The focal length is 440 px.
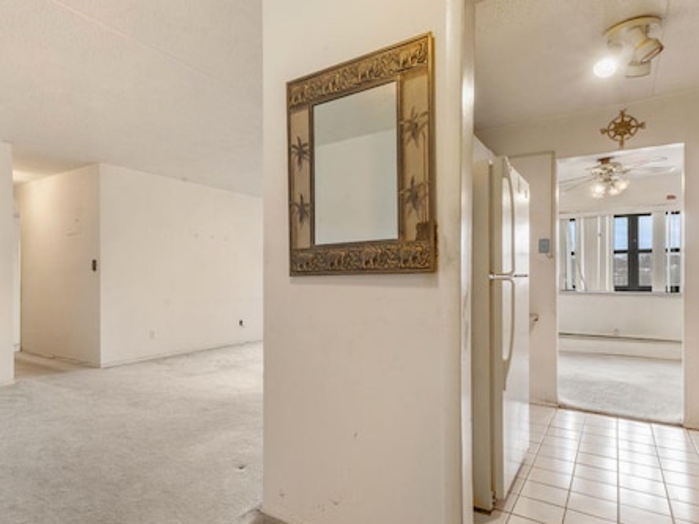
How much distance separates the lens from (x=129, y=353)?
5.32 metres

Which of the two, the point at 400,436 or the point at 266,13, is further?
the point at 266,13

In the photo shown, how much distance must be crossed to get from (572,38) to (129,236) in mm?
5011

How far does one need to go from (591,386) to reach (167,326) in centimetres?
513

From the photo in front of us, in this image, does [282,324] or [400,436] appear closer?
[400,436]

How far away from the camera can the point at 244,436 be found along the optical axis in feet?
9.80

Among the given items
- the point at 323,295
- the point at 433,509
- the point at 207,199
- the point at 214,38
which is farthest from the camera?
the point at 207,199

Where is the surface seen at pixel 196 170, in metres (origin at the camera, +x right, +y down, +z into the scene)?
(-2.04, -1.20, 5.62)

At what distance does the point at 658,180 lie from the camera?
21.9 ft

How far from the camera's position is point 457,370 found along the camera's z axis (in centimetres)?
155

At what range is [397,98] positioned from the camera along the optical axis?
1.67 meters

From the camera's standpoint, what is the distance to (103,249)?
5.05 meters

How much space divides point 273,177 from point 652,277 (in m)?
7.00

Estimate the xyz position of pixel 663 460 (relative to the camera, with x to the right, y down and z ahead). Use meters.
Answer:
(1.93, 1.23, 2.83)

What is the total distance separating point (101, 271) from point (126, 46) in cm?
327

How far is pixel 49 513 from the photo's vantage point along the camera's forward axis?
1.93 m

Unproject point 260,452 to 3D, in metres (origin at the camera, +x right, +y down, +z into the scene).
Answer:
(-0.58, 1.22, 2.72)

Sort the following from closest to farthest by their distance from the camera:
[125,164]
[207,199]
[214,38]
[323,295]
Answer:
[323,295]
[214,38]
[125,164]
[207,199]

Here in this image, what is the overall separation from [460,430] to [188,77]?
286cm

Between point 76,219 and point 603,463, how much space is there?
5902 mm

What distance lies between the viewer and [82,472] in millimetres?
2350

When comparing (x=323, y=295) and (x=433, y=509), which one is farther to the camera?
(x=323, y=295)

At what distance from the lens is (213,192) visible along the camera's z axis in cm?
661
